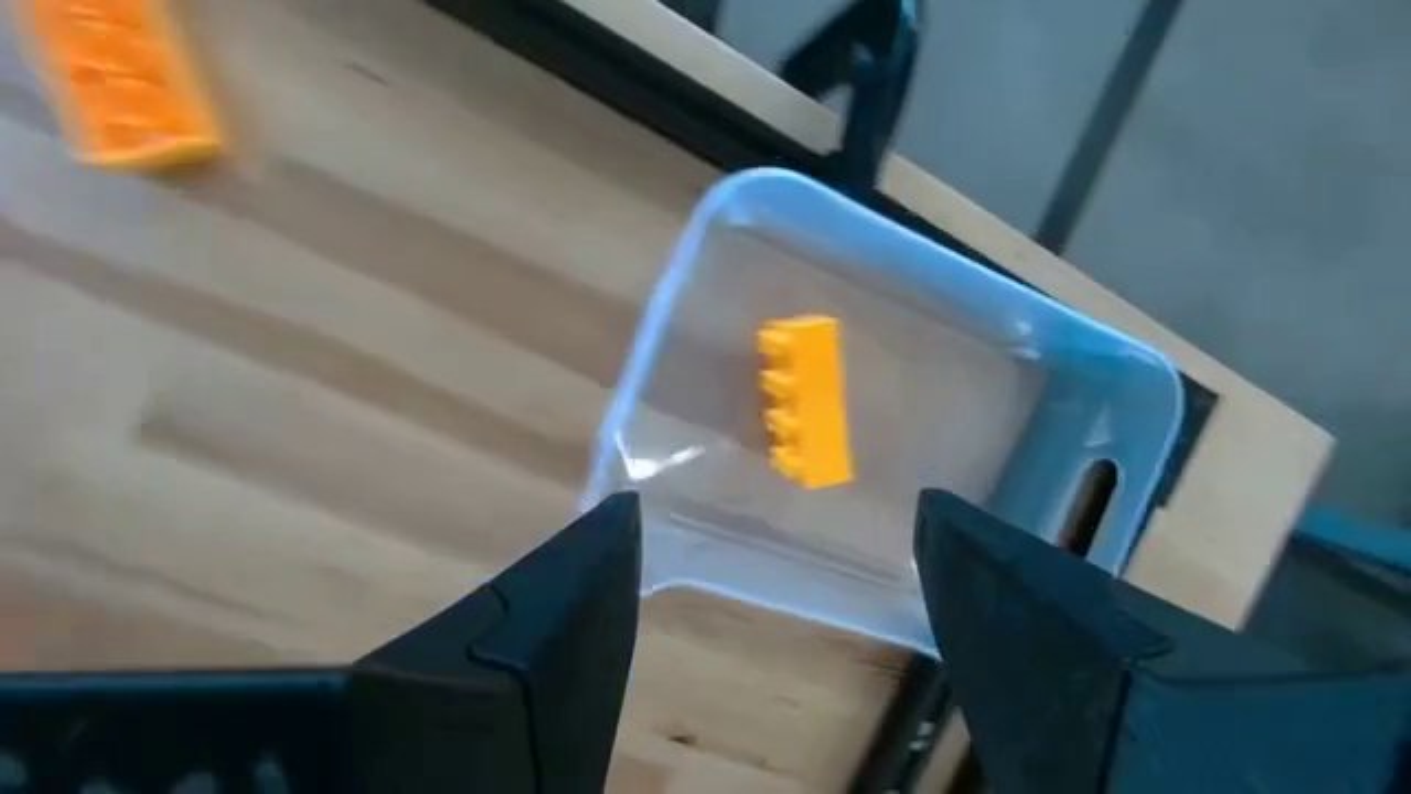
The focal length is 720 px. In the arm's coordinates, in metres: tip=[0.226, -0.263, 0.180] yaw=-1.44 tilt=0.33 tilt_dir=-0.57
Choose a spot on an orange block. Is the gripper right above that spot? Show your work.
Orange block: pixel (111, 47)
Going straight down, the gripper lands at: (645, 395)
Error right in the image ≈ -0.164 m
Error up in the image ≈ 0.111 m
Image right, in the arm's axes = (cos(yaw), sin(yaw)) = (cos(-1.44), sin(-1.44)) = (0.130, -0.991)
Image up, in the arm's axes = (-sin(yaw), cos(yaw)) = (0.991, 0.130)
Move = error right × image right + error up × image up = -0.164 × (0.130, -0.991) + 0.111 × (0.991, 0.130) = (0.089, 0.177) m
New position = tip + move = (0.226, -0.263) + (0.089, 0.177) = (0.315, -0.086) m
Length of the move = √(0.089² + 0.177²) = 0.198 m
Lined up (within 0.02 m)? 0.198 ≥ 0.02, so no
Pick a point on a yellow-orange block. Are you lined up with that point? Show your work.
Yellow-orange block: pixel (801, 345)
Going straight down, the gripper lands at: (645, 395)
Error right in the image ≈ 0.054 m
Error up in the image ≈ 0.021 m
Image right, in the arm's axes = (cos(yaw), sin(yaw)) = (cos(-1.44), sin(-1.44)) = (0.130, -0.991)
Image up, in the arm's axes = (-sin(yaw), cos(yaw)) = (0.991, 0.130)
Move = error right × image right + error up × image up = 0.054 × (0.130, -0.991) + 0.021 × (0.991, 0.130) = (0.028, -0.051) m
New position = tip + move = (0.226, -0.263) + (0.028, -0.051) = (0.254, -0.314) m
Length of the move = √(0.028² + (-0.051)²) = 0.058 m
Lined up (within 0.02 m)? 0.058 ≥ 0.02, so no
